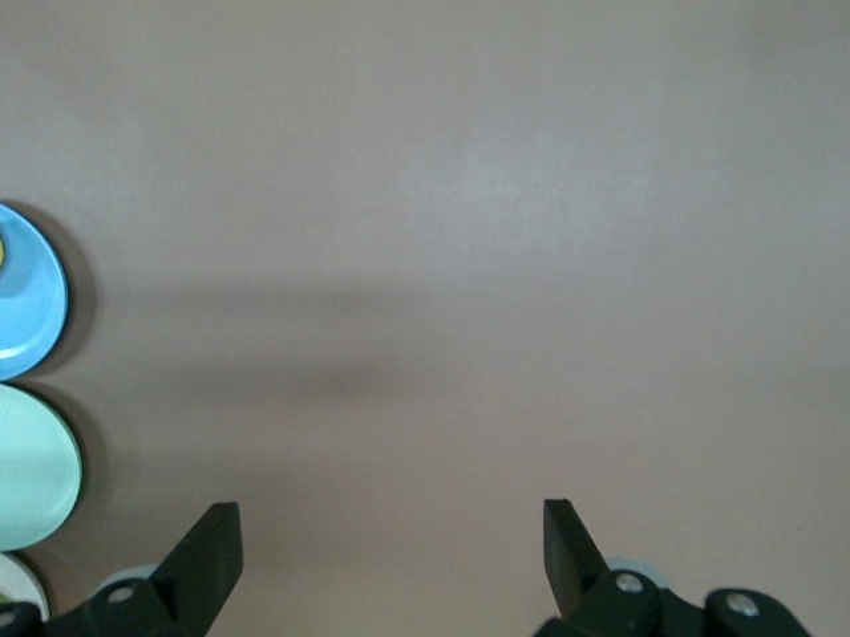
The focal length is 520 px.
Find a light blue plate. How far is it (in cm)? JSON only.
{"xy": [33, 288], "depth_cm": 55.3}
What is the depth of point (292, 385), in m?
0.580
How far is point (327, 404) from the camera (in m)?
0.583
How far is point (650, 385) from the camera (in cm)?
58.1
